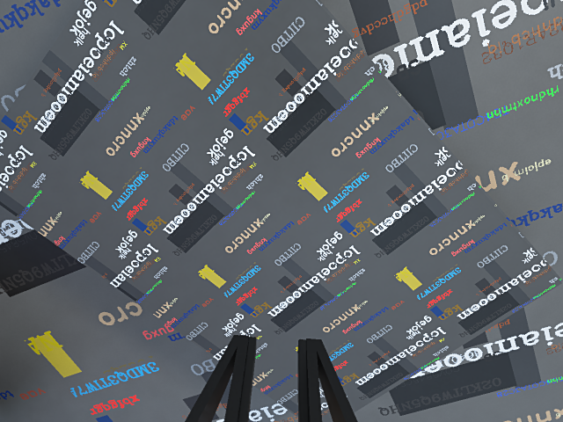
Q: Tell me the distance from the camera to the book at pixel (261, 190). Report lengths in millimetres. Roughly is fine. Digits only.
A: 169
Q: Along the viewing direction, how far away is the point at (332, 149) in millimetres? Roughly is fine. Digits only.
A: 160
Q: I want to know how far the point at (308, 329) is from the camera. Report lengths in millimetres. Roughly is fine. Digits only.
A: 200
Q: The point at (487, 285) — depth in millimetres? Roughly is fine. Digits only.
A: 186
Q: camera-to-point at (12, 327) minus camera-to-point at (47, 221) in millimetres? Roughly is fine. Digits only.
A: 68
